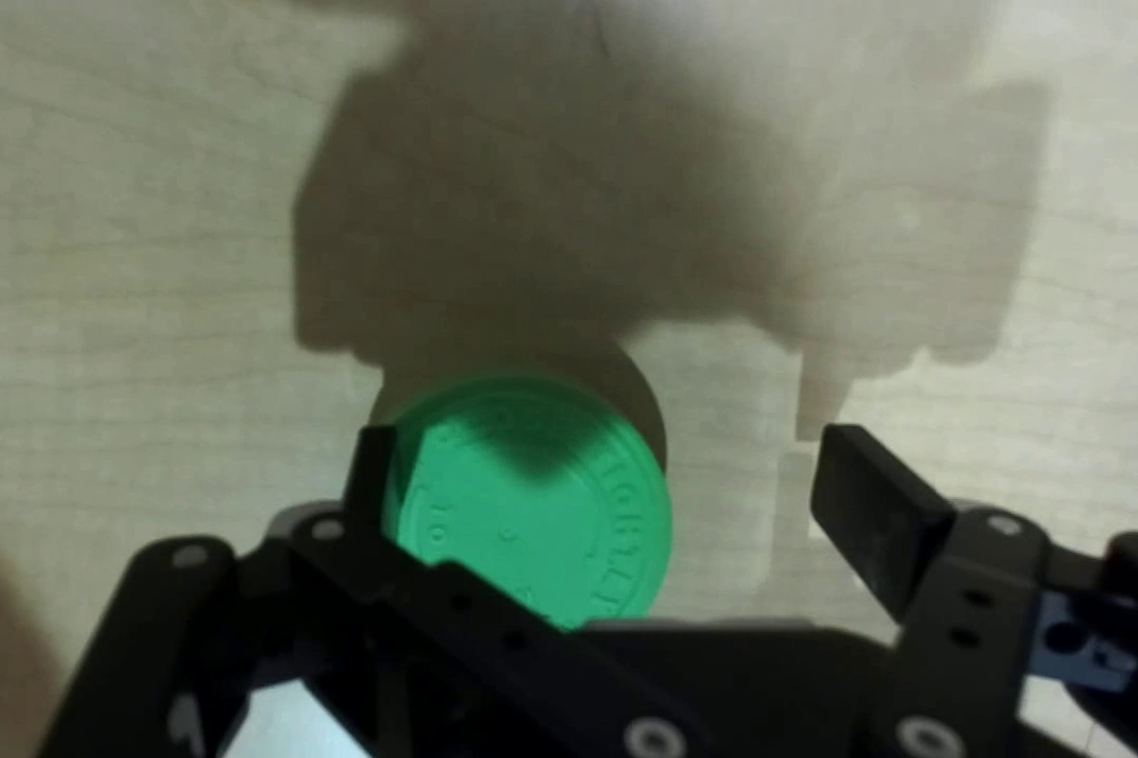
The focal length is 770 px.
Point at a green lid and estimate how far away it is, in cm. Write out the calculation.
Position in the image: (527, 498)
Edge pixels: (395, 423), (668, 555)
Apparent span = √((668 − 395)² + (555 − 423)²) = 303 px
Actual span ≈ 6.5 cm
Depth = focal length × actual span ÷ apparent span = 770 × 6.5 ÷ 303 = 16.5 cm
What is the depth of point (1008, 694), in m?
0.08
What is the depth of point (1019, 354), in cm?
17.6
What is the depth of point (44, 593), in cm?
18.7
